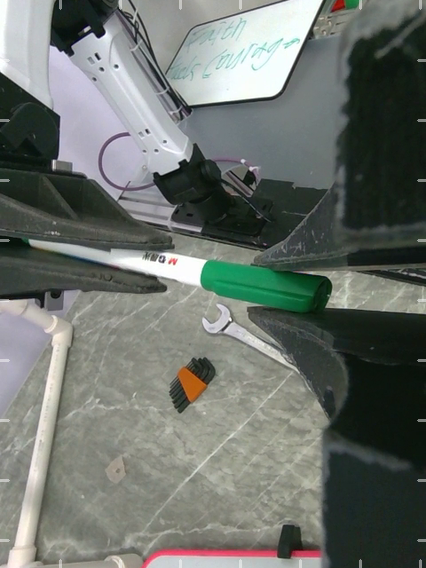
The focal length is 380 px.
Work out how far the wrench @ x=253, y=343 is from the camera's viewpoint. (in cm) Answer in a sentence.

Along the camera's viewing axis, the wrench @ x=253, y=343 is 53.0 cm out.

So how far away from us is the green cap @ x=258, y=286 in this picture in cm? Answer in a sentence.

Relative to the camera, the green cap @ x=258, y=286 sits at a depth of 11.9 cm.

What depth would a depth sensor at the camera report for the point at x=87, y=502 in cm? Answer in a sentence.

In this image, the depth of the point at x=87, y=502 is roughly 54.5 cm.

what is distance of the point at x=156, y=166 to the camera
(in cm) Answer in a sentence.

Seen from the camera, the point at x=156, y=166 lies at a depth of 54.0 cm.

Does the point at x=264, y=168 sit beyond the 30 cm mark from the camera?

Yes

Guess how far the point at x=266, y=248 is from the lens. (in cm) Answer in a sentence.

The point at x=266, y=248 is at a depth of 59.9 cm.

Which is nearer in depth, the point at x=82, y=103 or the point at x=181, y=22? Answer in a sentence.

Of the point at x=82, y=103 and the point at x=181, y=22, the shallower in depth is the point at x=82, y=103.

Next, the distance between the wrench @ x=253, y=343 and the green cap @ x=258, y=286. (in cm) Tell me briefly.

Straight-line distance, the wrench @ x=253, y=343 to the green cap @ x=258, y=286: 42.0 cm.

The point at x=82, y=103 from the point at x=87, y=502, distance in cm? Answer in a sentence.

distance from the point at x=82, y=103 to the point at x=87, y=502 is roughly 69.4 cm

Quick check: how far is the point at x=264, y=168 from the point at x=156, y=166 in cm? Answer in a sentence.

distance from the point at x=264, y=168 to the point at x=156, y=166 is roughly 22.4 cm

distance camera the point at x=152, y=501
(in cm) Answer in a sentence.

From the lens, the point at x=152, y=501 is about 50.0 cm away.

